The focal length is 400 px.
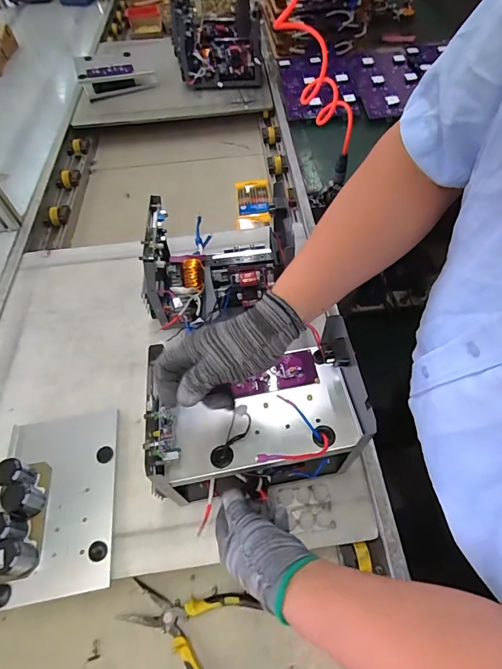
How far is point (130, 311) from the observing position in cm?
75.5

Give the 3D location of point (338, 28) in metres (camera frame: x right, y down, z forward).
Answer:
(0.297, -1.048, 1.239)

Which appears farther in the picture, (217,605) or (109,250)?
(109,250)

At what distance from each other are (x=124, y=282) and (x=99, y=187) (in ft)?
1.442

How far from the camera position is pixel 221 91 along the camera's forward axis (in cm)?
116.0

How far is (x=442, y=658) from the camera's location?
292mm

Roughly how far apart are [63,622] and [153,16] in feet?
7.237

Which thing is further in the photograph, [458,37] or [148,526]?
[148,526]

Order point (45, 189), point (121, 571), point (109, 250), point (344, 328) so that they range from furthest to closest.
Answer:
point (45, 189) → point (109, 250) → point (121, 571) → point (344, 328)

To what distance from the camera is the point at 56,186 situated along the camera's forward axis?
102.0cm

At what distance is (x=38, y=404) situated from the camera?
67.6 centimetres

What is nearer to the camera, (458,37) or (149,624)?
(458,37)

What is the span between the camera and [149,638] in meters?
0.571

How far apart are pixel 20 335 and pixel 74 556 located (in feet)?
1.284

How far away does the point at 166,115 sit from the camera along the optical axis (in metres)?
1.135

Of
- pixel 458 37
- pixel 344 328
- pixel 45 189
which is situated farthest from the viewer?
pixel 45 189

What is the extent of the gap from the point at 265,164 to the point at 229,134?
0.530ft

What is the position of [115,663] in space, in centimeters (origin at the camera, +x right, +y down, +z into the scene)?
(-17.0, 41.1, 56.5)

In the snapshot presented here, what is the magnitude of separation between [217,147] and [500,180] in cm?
105.5

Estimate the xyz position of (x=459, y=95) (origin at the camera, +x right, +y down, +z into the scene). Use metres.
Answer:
(0.160, -0.183, 0.278)

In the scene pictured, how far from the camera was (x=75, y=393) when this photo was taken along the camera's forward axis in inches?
26.87

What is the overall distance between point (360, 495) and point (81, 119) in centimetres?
121.4

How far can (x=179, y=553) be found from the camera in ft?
1.826
